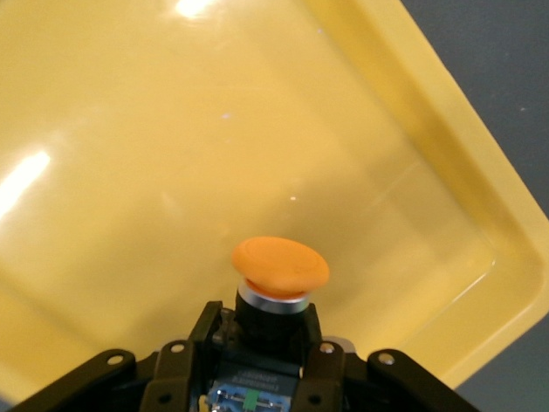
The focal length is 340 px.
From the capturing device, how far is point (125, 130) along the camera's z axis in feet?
0.553

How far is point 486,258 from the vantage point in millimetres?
208

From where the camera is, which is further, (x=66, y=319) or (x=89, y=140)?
(x=66, y=319)

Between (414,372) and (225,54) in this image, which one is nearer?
(414,372)

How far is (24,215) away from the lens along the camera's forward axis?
17.4 centimetres

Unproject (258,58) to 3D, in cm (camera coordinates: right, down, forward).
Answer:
(-0.8, -7.3, 16.7)

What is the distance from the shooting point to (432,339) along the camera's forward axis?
208mm

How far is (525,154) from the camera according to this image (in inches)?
7.79

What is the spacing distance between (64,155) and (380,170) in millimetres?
166

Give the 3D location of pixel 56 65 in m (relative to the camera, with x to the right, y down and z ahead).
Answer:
(-0.102, -0.066, 0.157)

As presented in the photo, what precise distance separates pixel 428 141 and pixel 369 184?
38 mm

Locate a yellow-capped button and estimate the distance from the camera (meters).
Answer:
(281, 269), 0.130 meters

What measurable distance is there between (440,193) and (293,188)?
8.7cm

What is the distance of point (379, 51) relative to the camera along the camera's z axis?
0.158 meters

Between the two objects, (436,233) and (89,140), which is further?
(436,233)

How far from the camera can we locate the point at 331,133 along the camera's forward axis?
18.1cm

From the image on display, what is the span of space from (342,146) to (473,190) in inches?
3.05

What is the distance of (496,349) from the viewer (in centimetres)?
19.0
